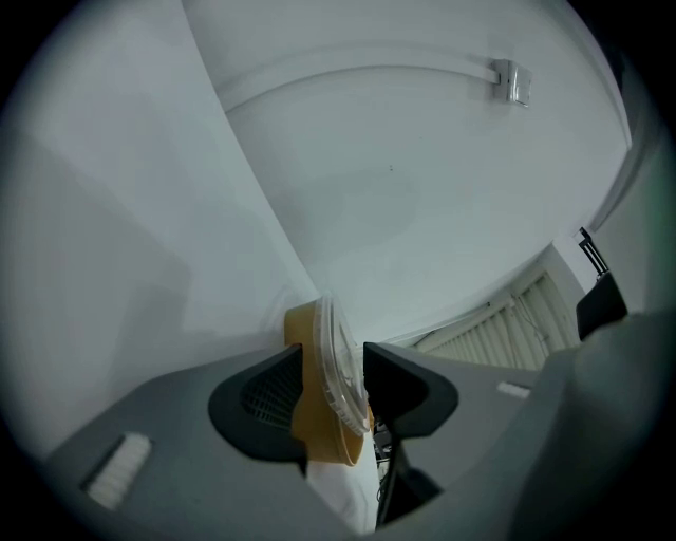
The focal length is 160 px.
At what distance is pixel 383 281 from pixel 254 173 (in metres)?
0.525

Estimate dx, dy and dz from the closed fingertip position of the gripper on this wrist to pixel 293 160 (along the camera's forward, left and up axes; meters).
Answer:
(0.117, 0.078, 0.231)

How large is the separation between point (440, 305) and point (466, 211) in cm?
92.8

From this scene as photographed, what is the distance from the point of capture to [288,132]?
0.627ft

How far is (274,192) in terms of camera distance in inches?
10.33

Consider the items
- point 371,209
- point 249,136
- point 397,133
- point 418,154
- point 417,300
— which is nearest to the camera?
point 249,136

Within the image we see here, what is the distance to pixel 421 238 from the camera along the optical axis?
0.430 m

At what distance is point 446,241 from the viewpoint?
1.510 ft

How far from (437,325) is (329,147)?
2057 millimetres

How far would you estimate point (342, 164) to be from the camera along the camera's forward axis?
0.246 meters

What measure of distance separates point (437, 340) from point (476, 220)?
12.756 feet

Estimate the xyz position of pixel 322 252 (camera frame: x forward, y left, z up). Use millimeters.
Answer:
(410, 35, 43)

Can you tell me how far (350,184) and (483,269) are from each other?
3.044 feet

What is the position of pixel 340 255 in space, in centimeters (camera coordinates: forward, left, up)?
(43.0, -1.2, 3.7)

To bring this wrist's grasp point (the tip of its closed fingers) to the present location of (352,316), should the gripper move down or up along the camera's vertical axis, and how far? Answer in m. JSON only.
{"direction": "down", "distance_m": 0.203}

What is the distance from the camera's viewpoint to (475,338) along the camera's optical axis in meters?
2.050

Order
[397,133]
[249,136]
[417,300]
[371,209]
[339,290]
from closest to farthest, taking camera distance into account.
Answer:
[249,136] < [397,133] < [371,209] < [339,290] < [417,300]

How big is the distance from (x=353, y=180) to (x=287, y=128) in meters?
0.142

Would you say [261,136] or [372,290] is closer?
[261,136]

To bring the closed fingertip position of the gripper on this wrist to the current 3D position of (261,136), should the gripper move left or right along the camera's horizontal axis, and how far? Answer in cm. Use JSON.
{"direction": "left", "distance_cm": 11.9}

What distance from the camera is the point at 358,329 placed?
1066 mm

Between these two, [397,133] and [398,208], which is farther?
[398,208]

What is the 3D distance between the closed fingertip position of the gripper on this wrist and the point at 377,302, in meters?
0.671

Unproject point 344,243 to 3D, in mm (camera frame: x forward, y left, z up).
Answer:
(399, -22, 64)

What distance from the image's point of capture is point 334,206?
1.021 ft

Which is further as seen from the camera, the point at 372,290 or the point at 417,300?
the point at 417,300

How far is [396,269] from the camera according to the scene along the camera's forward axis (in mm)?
538
